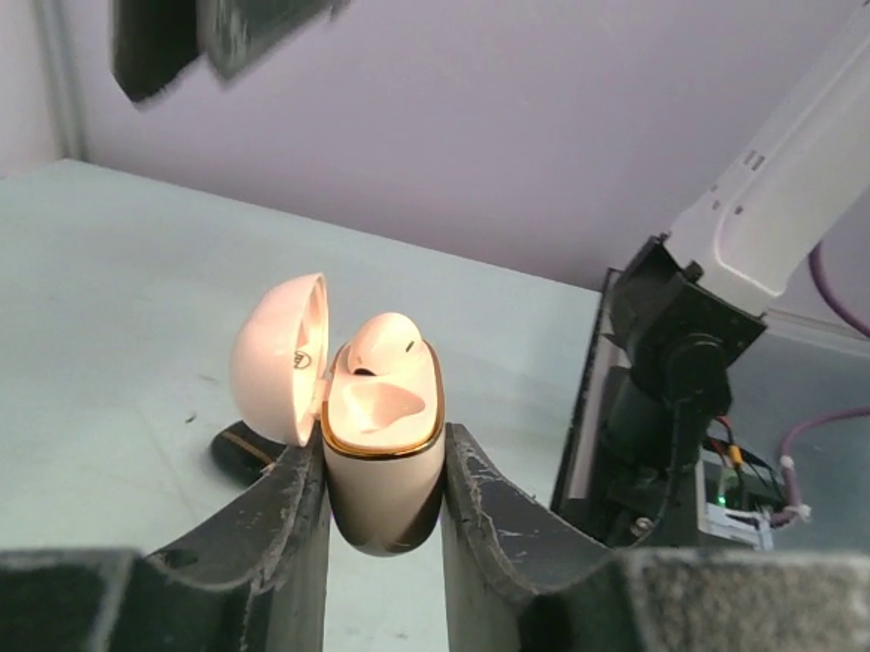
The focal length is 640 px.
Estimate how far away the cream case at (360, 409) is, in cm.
11.8
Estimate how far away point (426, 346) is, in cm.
13.0
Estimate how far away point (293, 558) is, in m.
0.082
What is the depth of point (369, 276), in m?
0.661
